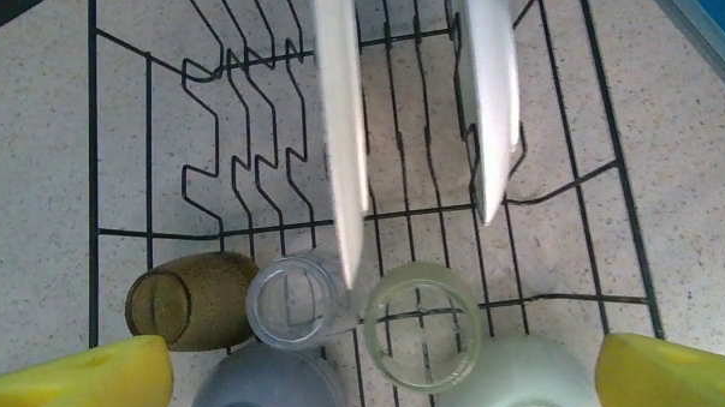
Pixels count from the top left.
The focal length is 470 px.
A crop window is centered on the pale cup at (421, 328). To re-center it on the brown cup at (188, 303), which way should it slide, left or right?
left
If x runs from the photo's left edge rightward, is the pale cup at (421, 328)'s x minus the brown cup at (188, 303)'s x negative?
no
